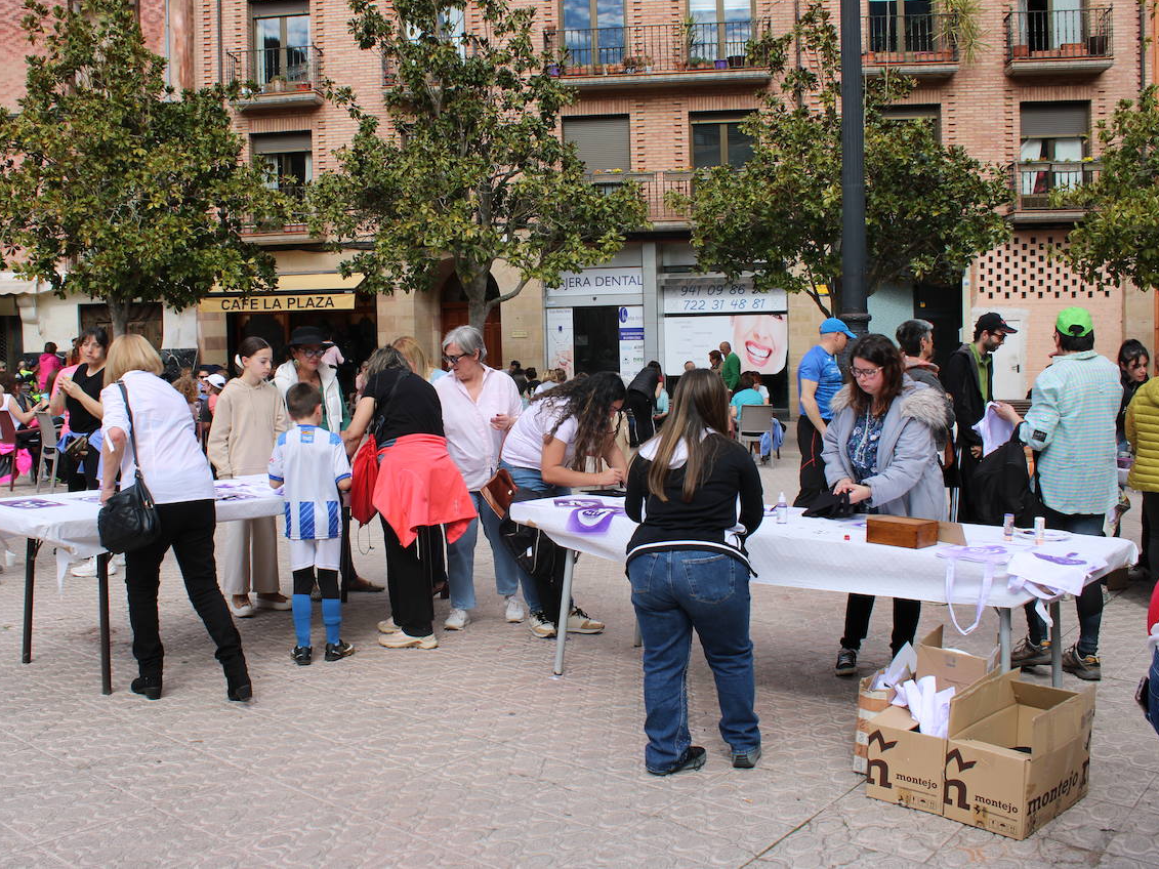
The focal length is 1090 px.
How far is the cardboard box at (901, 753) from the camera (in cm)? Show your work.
Edge pixels: (905, 710), (905, 807)
Real size ~ 34.7 cm
Apparent size = 807 - 710 = 97 px
Distance from the camera = focal length * real size / apparent size = 1090 * 34.7 / 97 = 389.9 cm
